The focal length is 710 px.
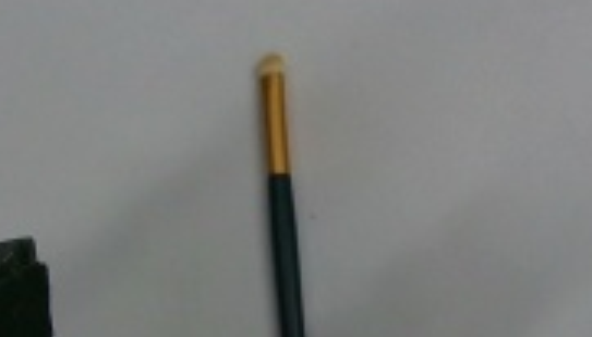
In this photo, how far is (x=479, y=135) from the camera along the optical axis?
0.767 feet

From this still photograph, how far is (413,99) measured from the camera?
0.785ft

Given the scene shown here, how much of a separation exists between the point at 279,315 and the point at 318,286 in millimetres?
15

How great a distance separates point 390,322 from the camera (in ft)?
0.69

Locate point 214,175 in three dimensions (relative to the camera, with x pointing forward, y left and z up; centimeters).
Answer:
(23.1, 2.6, -0.3)

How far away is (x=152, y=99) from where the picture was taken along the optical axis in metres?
0.24

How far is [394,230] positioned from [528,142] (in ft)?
0.18

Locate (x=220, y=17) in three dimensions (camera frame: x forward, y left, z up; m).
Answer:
(0.253, 0.026, 0.051)

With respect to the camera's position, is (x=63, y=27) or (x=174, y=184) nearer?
(x=174, y=184)

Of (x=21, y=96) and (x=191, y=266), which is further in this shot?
(x=21, y=96)

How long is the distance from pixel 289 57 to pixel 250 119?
2.6cm

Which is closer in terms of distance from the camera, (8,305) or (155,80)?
(8,305)

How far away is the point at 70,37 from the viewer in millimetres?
252

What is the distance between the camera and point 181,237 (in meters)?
0.22

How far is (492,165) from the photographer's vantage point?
0.23 metres

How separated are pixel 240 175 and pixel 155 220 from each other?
3.1 centimetres

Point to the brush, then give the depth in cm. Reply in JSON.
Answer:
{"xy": [286, 309], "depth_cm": 21.1}

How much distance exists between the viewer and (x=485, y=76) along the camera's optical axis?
242 mm
